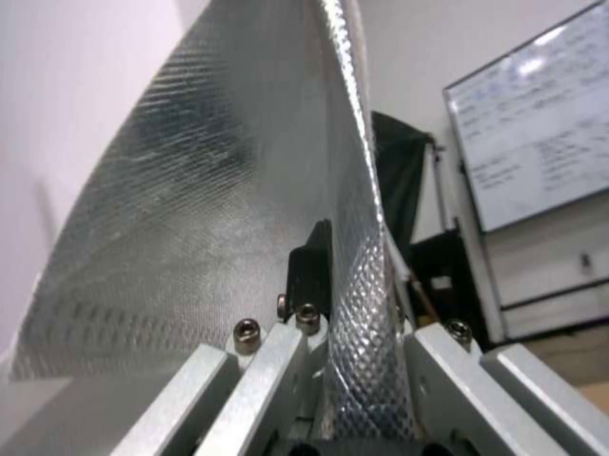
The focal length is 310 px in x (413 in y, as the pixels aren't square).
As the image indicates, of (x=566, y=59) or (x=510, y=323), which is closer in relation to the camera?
(x=566, y=59)

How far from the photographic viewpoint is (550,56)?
6.694 ft

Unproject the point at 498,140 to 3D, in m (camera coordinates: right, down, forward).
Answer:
(1.360, -0.475, 2.176)

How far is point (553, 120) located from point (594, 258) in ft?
2.849

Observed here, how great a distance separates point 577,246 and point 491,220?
2.239 ft

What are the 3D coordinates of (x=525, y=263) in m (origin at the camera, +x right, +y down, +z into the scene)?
(1.717, 0.200, 2.410)

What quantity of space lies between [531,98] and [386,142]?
1.477 meters

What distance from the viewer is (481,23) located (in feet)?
7.285

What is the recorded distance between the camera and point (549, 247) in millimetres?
2346

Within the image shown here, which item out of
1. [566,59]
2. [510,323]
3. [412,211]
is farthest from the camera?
[510,323]

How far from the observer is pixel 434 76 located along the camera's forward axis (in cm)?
237.2

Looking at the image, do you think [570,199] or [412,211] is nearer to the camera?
[412,211]

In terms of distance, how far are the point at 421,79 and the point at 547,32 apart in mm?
806

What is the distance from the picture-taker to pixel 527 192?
215.0 centimetres

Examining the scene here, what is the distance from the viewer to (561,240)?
2316 mm

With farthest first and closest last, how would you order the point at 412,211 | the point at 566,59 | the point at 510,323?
the point at 510,323
the point at 566,59
the point at 412,211

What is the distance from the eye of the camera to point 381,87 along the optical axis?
2.535 meters

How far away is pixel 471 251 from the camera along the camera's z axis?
2.458m

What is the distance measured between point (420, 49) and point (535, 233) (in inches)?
55.13

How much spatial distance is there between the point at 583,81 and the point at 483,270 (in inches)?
45.15

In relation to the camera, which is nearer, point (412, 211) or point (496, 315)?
point (412, 211)

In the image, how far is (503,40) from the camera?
2.176 m

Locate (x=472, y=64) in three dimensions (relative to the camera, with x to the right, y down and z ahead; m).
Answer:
(1.223, -0.922, 2.262)
